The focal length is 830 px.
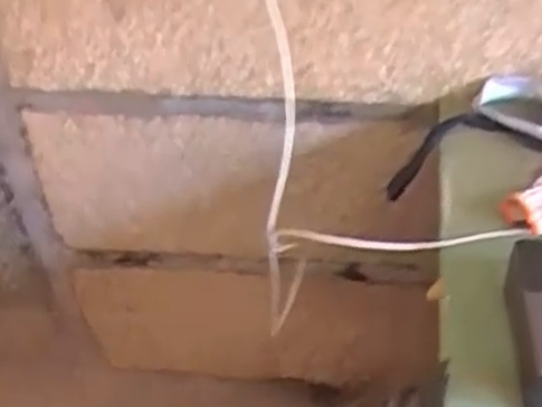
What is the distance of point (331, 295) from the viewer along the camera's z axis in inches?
42.87

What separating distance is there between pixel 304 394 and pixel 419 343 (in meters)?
0.22

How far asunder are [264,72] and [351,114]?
4.06 inches

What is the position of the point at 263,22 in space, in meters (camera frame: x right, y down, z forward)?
(-0.007, -0.179, 0.840)

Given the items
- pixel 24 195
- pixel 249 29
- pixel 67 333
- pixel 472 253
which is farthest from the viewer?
pixel 67 333

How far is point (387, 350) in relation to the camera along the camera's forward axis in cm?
110.5

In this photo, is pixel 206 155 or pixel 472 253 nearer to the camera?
pixel 472 253

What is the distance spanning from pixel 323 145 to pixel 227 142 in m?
0.11

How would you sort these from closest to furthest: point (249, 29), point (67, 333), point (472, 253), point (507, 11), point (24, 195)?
point (472, 253)
point (507, 11)
point (249, 29)
point (24, 195)
point (67, 333)

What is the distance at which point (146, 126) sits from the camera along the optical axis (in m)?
0.92

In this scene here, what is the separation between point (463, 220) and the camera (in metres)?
0.70

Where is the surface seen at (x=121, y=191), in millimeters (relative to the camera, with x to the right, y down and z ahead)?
(-173, -13, 974)

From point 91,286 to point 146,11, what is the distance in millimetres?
420

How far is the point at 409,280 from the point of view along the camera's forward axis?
102.9 centimetres

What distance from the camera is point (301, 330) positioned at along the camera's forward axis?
3.762ft

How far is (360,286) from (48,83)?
44.9 cm

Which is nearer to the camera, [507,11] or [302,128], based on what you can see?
[507,11]

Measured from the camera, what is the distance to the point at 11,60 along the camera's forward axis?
950 mm

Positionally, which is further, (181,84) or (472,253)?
(181,84)

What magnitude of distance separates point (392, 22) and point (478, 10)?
0.302 ft

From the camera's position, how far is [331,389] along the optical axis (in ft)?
3.86

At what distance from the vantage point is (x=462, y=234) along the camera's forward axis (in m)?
0.69

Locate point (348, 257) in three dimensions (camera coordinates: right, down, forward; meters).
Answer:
(0.096, 0.067, 1.022)
